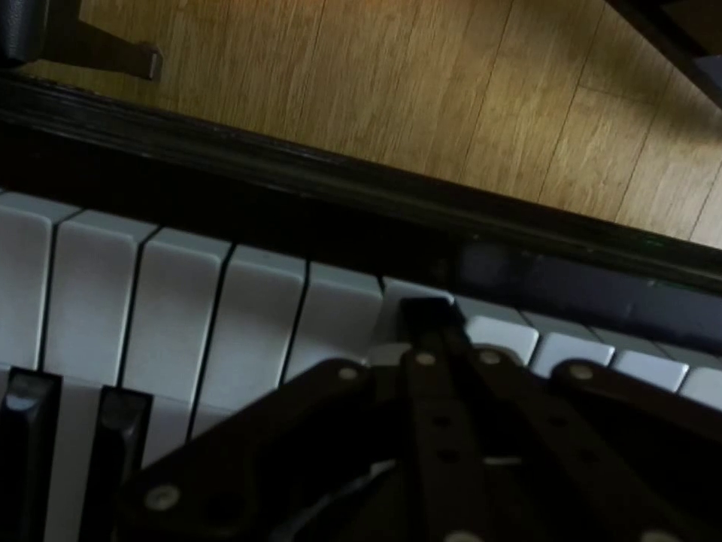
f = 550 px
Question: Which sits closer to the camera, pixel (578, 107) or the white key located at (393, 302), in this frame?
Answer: white key located at (393, 302)

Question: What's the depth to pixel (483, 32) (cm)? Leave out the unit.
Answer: 84.5

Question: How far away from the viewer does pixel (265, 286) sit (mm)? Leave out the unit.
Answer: 155

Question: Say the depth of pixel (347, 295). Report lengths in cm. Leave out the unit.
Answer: 15.8

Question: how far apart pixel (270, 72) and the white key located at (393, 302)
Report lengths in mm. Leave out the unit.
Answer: 755

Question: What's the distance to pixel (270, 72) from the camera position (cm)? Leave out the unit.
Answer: 83.3

